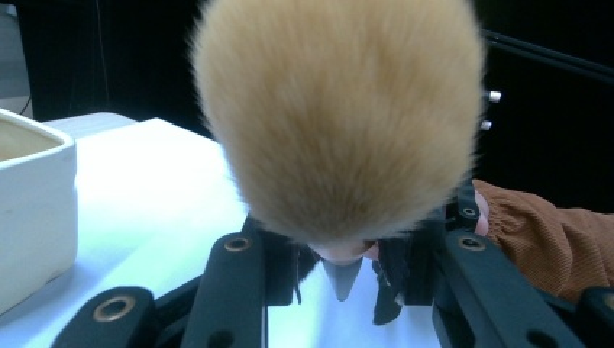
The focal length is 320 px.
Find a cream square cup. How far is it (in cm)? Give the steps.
Location: (54, 255)
Edge pixels: (39, 122), (39, 289)
Size in pixels = 289 - 122 = 167 px
Real size: about 11.6 cm
Distance = focal length * real size / size in pixels = 320 * 11.6 / 167 = 22.2 cm
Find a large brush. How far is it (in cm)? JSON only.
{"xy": [339, 89], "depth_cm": 5.0}
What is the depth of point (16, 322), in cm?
20.2
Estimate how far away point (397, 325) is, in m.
0.295
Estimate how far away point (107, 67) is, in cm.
115.7
